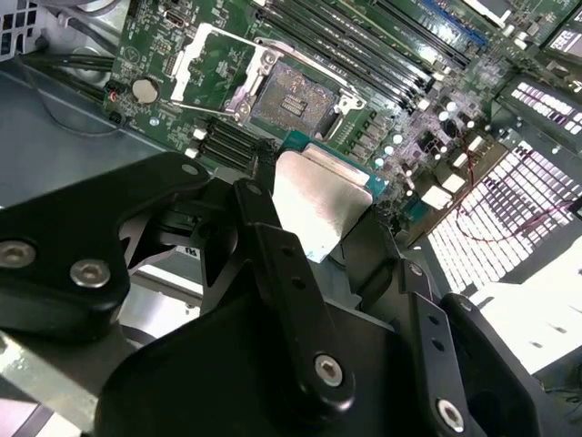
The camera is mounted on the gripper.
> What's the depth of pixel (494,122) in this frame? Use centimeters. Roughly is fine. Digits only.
30
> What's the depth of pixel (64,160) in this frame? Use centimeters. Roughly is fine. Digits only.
25
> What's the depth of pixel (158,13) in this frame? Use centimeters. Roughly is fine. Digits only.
27
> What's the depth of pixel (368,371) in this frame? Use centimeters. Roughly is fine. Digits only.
7
